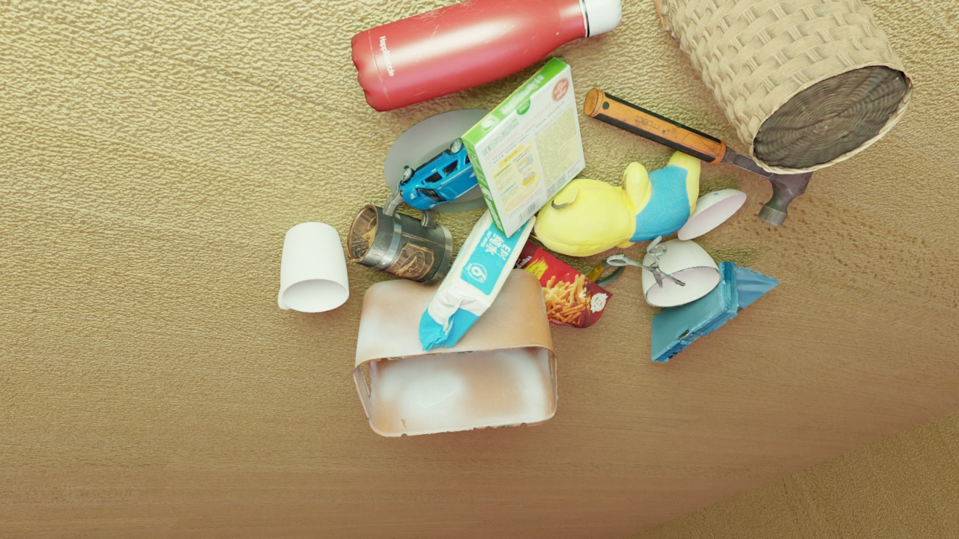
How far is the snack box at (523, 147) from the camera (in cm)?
74.4
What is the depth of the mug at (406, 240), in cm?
84.8
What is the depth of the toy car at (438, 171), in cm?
76.6
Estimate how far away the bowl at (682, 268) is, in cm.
104.7
